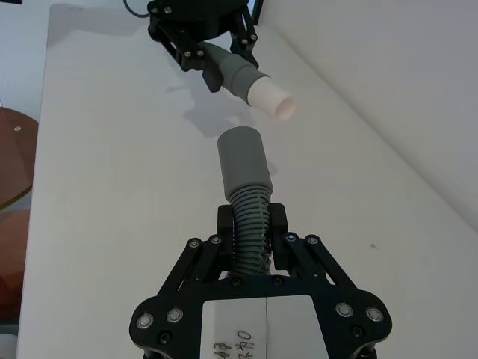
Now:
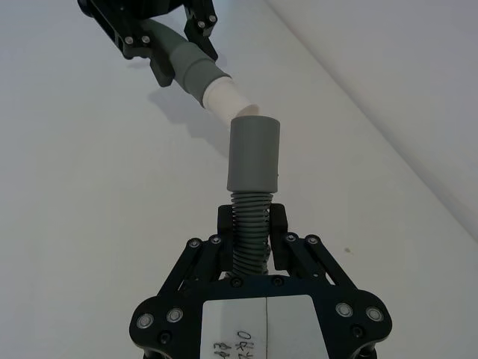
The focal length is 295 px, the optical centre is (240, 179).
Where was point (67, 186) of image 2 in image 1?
[135, 194]
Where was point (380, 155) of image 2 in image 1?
[393, 168]
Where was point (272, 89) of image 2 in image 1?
[296, 113]
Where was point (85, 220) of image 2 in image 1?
[154, 221]
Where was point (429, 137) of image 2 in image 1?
[435, 152]
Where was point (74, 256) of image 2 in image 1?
[149, 249]
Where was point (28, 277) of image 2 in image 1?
[115, 266]
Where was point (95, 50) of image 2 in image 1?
[143, 82]
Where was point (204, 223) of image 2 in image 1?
hidden
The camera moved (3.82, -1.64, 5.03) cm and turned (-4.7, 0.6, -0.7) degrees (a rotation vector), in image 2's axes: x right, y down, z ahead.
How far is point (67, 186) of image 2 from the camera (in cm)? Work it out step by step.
Match in image 1: (135, 194)
Lens distortion: small
Corrected for the turn = (135, 194) rotated by (4.7, -0.6, 0.7) degrees = (132, 168)
Parallax in x = 132 - 67 = 65 px
Pixels from centre = 132 - 240 = -108 px
Depth = (focal length * move right - pixels from centre * move ahead) / parallax = (295 * 3.82 - (-108) * 5.03) / 65 = (1126.9 - (-543.24)) / 65 = 1670.14 / 65 = 25.7 cm
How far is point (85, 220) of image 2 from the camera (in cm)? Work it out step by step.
Match in image 1: (154, 221)
Lens distortion: small
Corrected for the turn = (154, 221) rotated by (4.7, -0.6, 0.7) degrees = (151, 196)
Parallax in x = 151 - 85 = 66 px
Pixels from centre = 151 - 240 = -89 px
Depth = (focal length * move right - pixels from centre * move ahead) / parallax = (295 * 3.82 - (-89) * 5.03) / 66 = (1126.9 - (-447.67)) / 66 = 1574.57 / 66 = 23.9 cm
